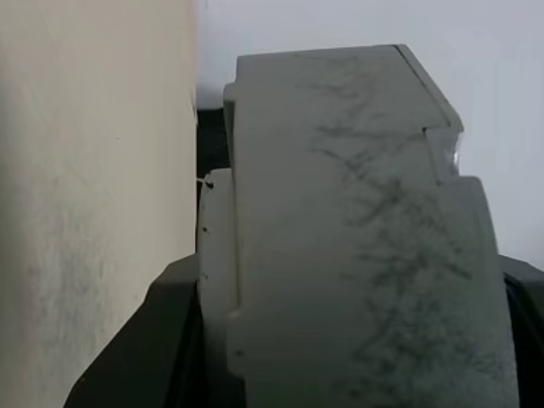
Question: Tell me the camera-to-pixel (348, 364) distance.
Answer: 5.9 centimeters.

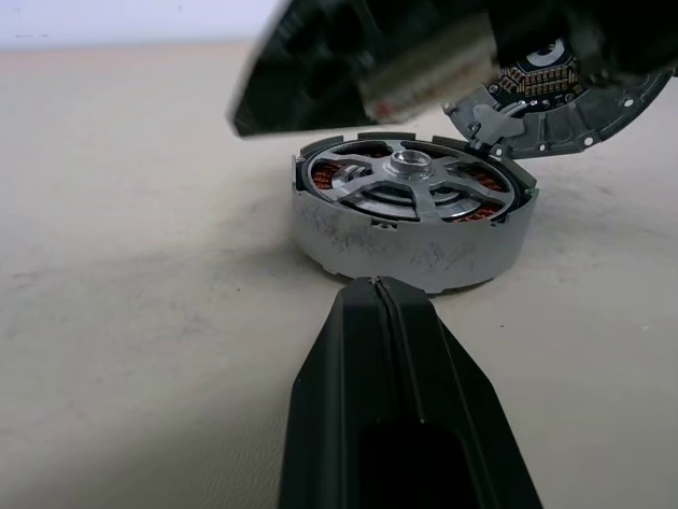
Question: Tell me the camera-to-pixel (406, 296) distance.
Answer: 7.9 centimeters.

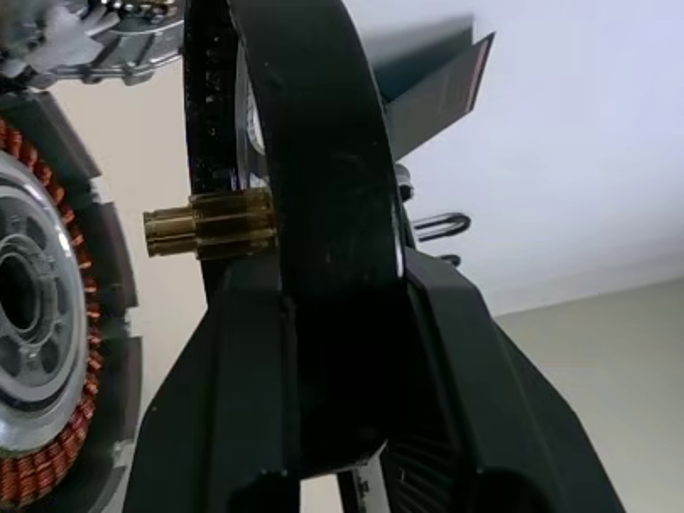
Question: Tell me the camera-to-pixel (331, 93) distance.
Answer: 7.6 centimeters.

